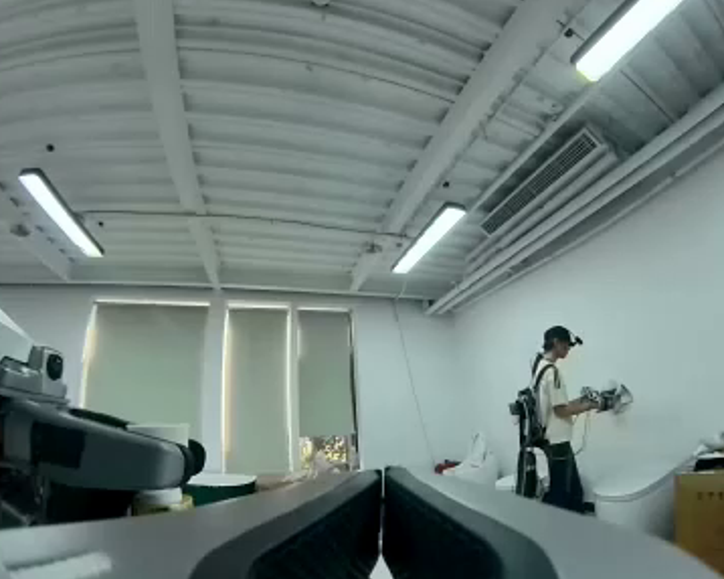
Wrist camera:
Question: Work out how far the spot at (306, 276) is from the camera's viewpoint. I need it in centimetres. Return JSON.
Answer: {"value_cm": 376}

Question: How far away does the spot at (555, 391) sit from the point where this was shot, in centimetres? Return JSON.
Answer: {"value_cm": 175}

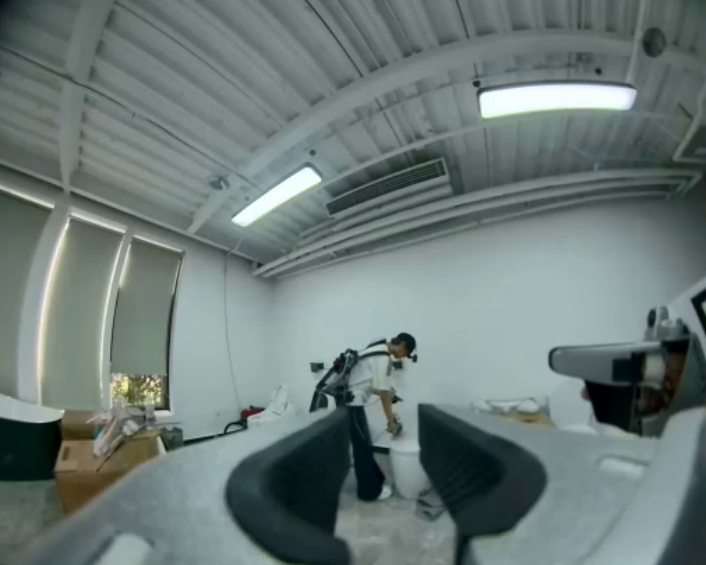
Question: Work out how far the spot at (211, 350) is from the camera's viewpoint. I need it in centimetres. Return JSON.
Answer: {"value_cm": 253}

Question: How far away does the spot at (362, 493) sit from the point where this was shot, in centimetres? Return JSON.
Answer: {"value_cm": 116}

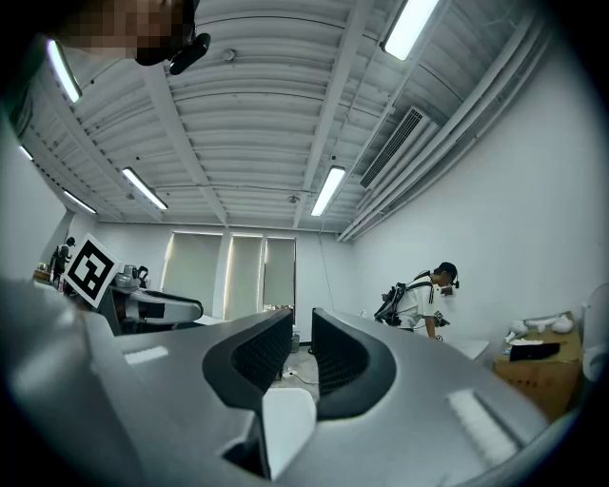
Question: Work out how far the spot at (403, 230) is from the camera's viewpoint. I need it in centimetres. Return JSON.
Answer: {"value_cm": 205}

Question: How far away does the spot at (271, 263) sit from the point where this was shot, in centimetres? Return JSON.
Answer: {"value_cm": 334}

